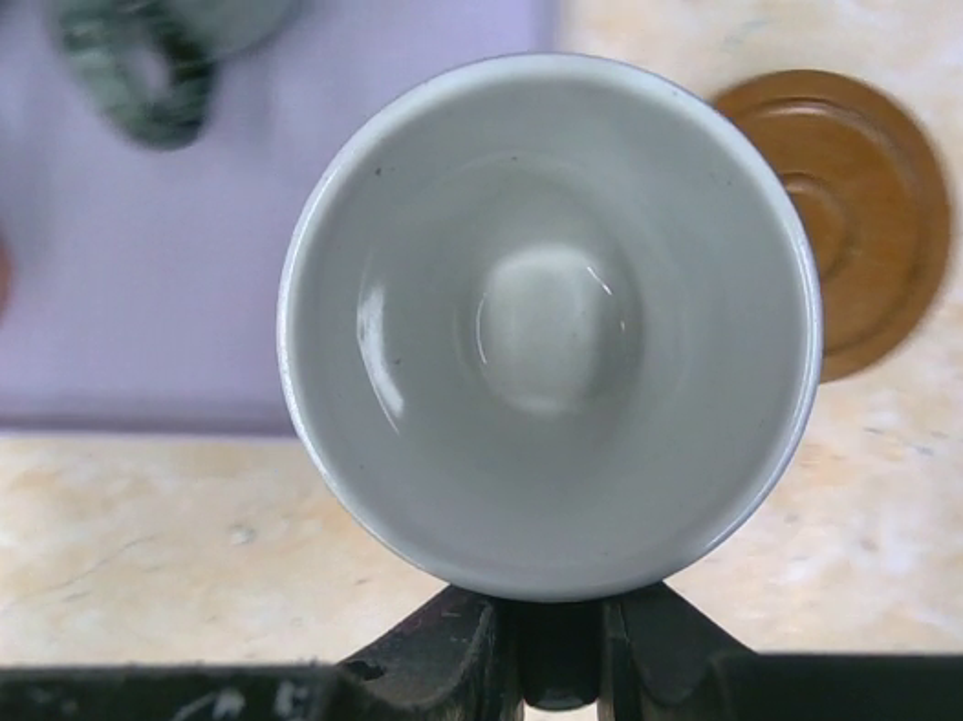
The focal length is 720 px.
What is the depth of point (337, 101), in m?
0.258
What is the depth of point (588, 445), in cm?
11.9
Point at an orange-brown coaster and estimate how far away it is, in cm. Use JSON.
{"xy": [855, 165], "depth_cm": 25.1}
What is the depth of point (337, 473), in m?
0.096
